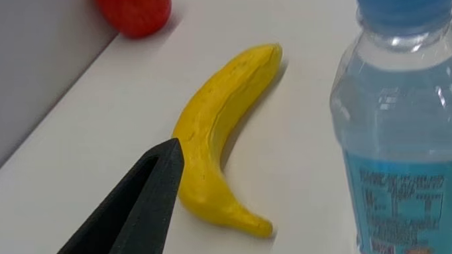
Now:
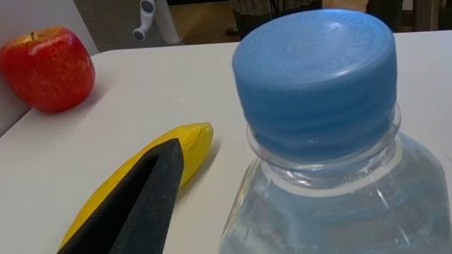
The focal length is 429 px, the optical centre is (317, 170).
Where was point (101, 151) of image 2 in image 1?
[185, 70]
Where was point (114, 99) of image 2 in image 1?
[189, 25]
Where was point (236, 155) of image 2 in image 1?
[302, 72]
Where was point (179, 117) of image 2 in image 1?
[248, 40]
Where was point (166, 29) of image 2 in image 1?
out of view
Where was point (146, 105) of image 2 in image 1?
[219, 31]
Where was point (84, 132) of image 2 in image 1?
[167, 54]
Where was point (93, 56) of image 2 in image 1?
out of view
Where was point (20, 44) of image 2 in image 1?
out of view
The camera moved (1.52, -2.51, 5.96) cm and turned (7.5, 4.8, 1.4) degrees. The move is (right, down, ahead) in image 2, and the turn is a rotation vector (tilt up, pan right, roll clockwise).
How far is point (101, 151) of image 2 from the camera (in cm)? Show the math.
Same point in image 1: (185, 70)
Lens distortion: small
Without the rotation = (185, 70) rotated by (-7.5, -4.8, -1.4) degrees = (146, 129)
Disparity in x = 146 - 101 = 45 px
Pixels from centre = 146 - 317 = -171 px
Depth = (focal length · move right - pixels from centre · move ahead) / disparity = (429 · 1.52 - (-171) · 5.96) / 45 = (652.08 - (-1019.16)) / 45 = 1671.24 / 45 = 37.1 cm
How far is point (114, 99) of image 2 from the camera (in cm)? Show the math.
Same point in image 1: (189, 25)
Lens distortion: small
Without the rotation = (189, 25) rotated by (-7.5, -4.8, -1.4) degrees = (151, 86)
Disparity in x = 151 - 114 = 37 px
Pixels from centre = 151 - 317 = -166 px
Depth = (focal length · move right - pixels from centre · move ahead) / disparity = (429 · 1.52 - (-166) · 5.96) / 37 = (652.08 - (-989.36)) / 37 = 1641.44 / 37 = 44.4 cm
